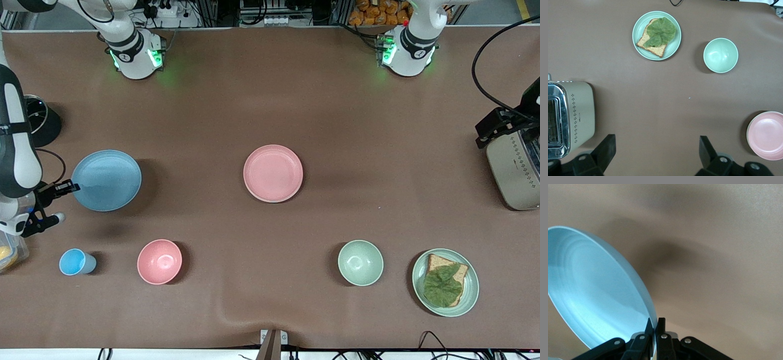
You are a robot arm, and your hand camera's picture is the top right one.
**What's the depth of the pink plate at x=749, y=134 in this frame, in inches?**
Estimated at 23.1 inches.

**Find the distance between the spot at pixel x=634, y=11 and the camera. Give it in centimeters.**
59.4 centimeters from the camera.

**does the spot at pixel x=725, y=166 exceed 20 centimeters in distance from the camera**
no

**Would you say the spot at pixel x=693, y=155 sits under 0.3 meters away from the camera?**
no

